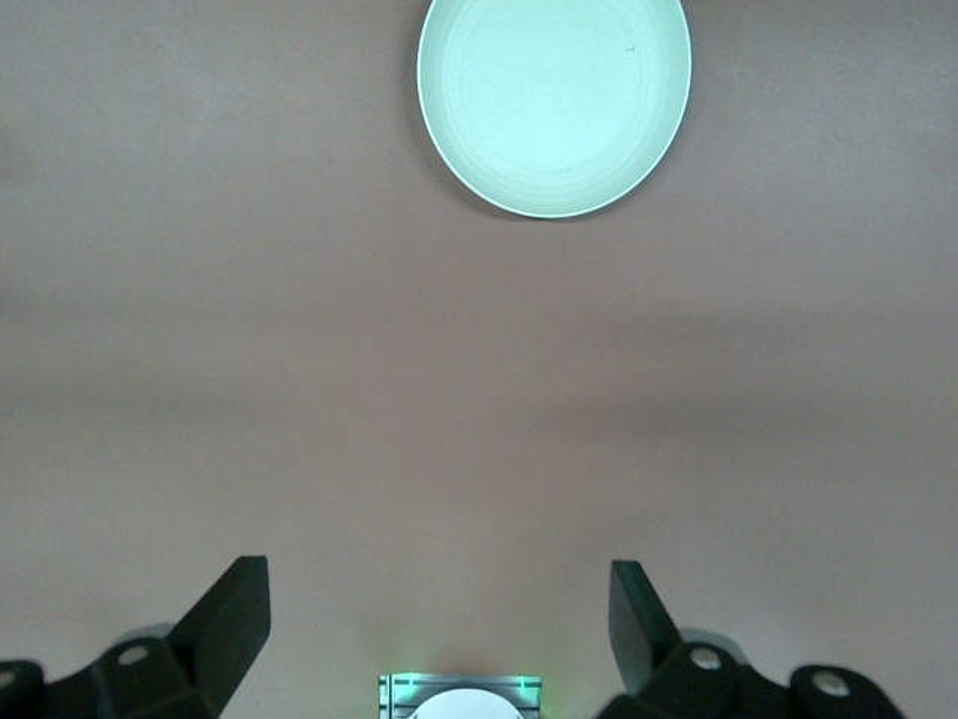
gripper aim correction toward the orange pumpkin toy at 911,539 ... orange pumpkin toy not visible
